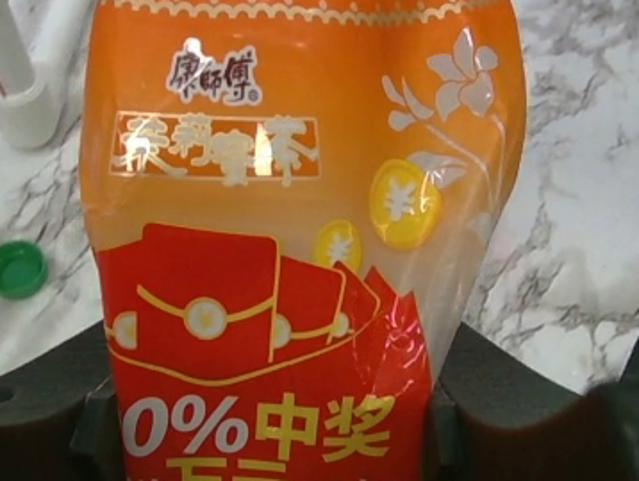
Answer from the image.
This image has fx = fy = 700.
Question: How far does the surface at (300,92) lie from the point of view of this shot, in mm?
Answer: 75

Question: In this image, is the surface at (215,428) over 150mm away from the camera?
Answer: No

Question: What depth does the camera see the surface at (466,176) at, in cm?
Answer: 8.3

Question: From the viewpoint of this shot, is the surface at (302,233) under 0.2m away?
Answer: Yes

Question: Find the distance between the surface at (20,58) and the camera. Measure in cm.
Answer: 35.7

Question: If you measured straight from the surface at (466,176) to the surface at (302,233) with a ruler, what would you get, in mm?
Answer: 23

